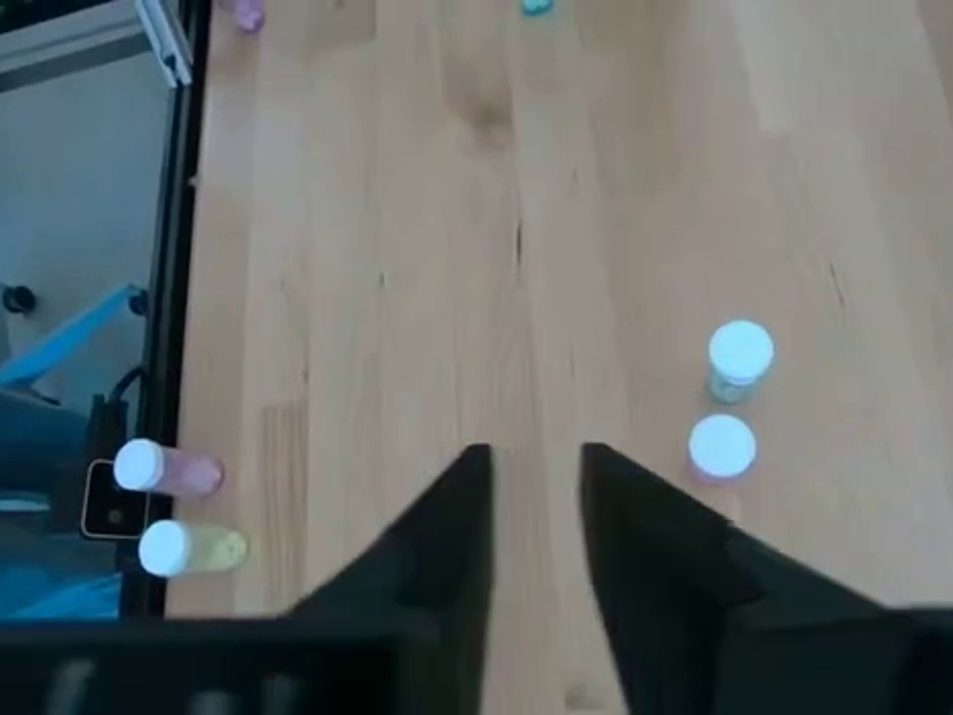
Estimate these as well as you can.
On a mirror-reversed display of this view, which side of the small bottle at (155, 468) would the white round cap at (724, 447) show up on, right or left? left
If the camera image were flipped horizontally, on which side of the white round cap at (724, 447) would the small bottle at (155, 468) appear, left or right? right
